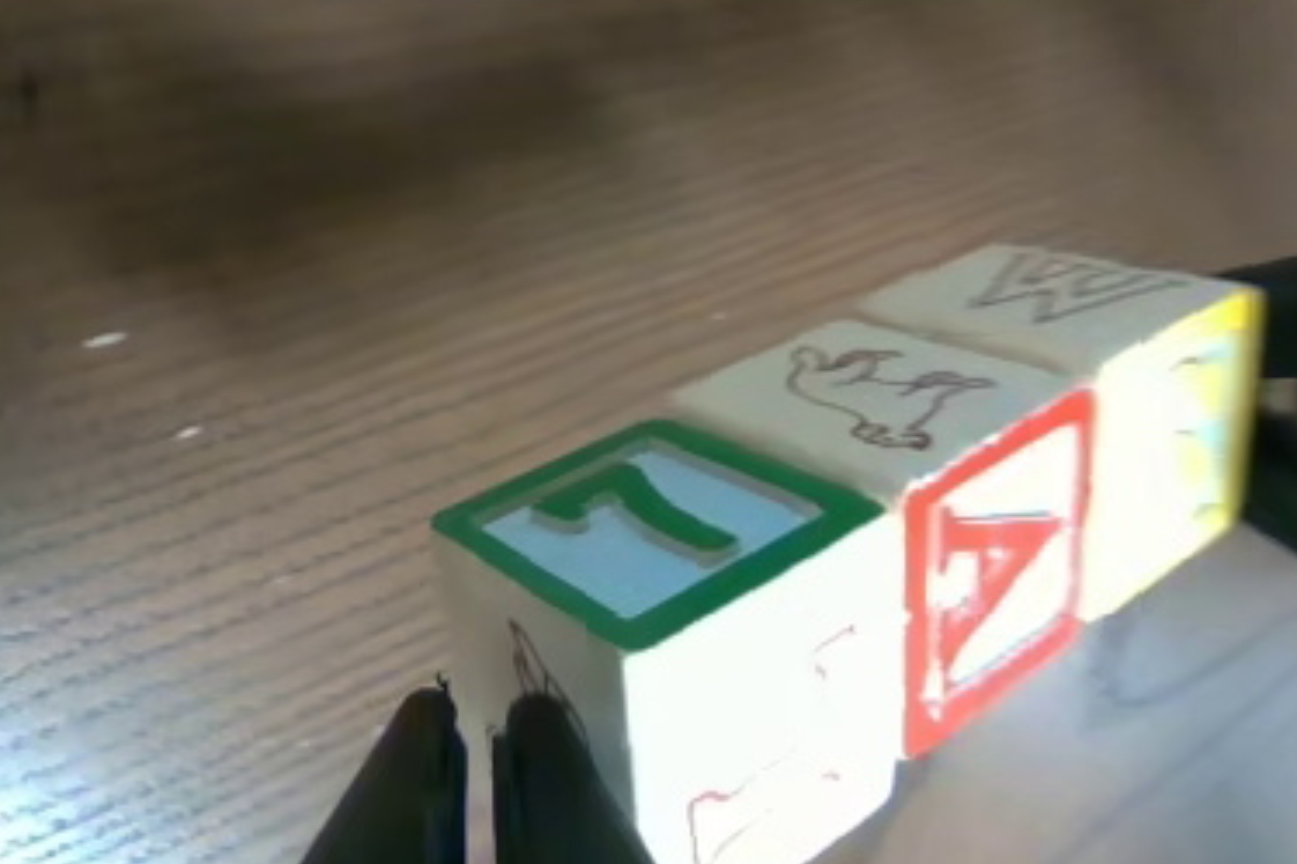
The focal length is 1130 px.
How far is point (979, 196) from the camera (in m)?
0.275
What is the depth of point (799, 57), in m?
0.238
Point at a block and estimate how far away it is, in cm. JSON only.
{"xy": [1142, 331], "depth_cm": 11.8}
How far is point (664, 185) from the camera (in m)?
0.217
